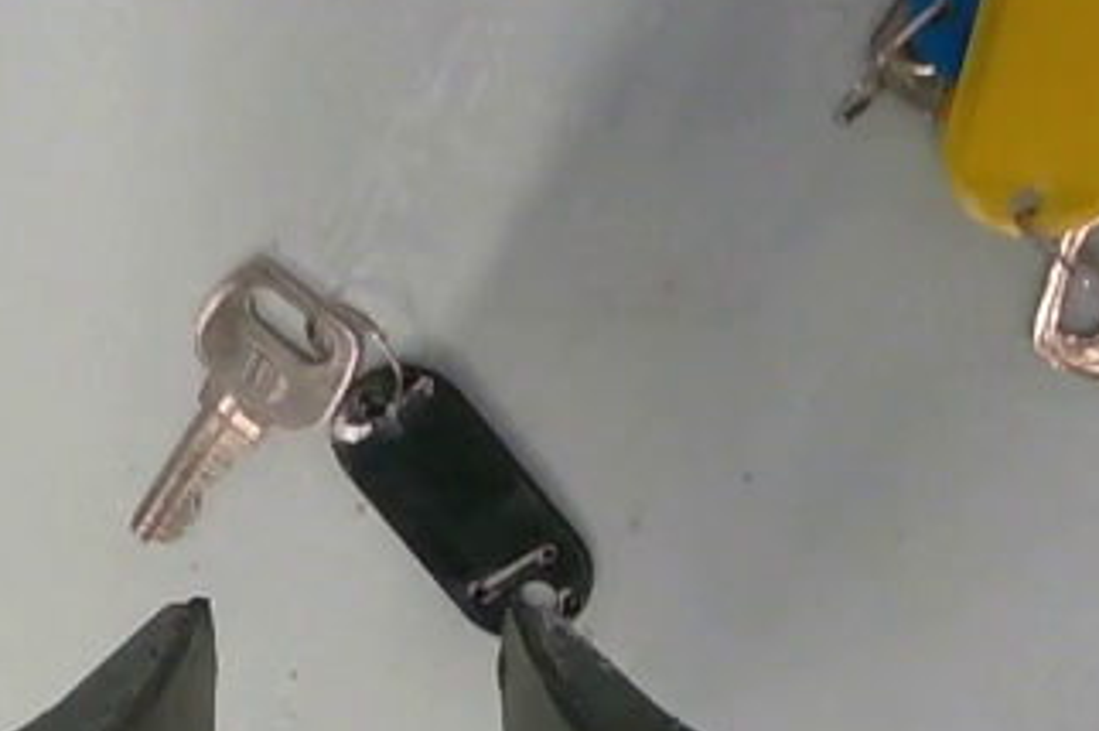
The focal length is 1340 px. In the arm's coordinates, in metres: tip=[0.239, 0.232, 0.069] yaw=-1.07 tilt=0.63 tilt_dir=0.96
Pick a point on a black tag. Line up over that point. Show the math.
Black tag: pixel (424, 456)
Spot straight below the gripper: (469, 487)
Error right in the image ≈ -0.007 m
Error up in the image ≈ 0.005 m
Image right, in the arm's axes = (cos(yaw), sin(yaw)) = (cos(-1.07), sin(-1.07)) = (0.480, -0.877)
Image up, in the arm's axes = (-sin(yaw), cos(yaw)) = (0.877, 0.480)
Move = error right × image right + error up × image up = -0.007 × (0.480, -0.877) + 0.005 × (0.877, 0.480) = (0.001, 0.009) m
New position = tip + move = (0.239, 0.232) + (0.001, 0.009) = (0.240, 0.241) m
Distance to move = √(0.001² + 0.009²) = 0.009 m
Already lined up (within 0.02 m)? 0.009 < 0.02, so yes
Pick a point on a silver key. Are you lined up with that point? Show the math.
Silver key: pixel (271, 384)
Spot straight below the gripper: (469, 487)
Error right in the image ≈ -0.031 m
Error up in the image ≈ 0.012 m
Image right, in the arm's axes = (cos(yaw), sin(yaw)) = (cos(-1.07), sin(-1.07)) = (0.480, -0.877)
Image up, in the arm's axes = (-sin(yaw), cos(yaw)) = (0.877, 0.480)
Move = error right × image right + error up × image up = -0.031 × (0.480, -0.877) + 0.012 × (0.877, 0.480) = (-0.004, 0.033) m
New position = tip + move = (0.239, 0.232) + (-0.004, 0.033) = (0.235, 0.265) m
Distance to move = √((-0.004)² + 0.033²) = 0.033 m
Lined up (within 0.02 m)? 0.033 ≥ 0.02, so no
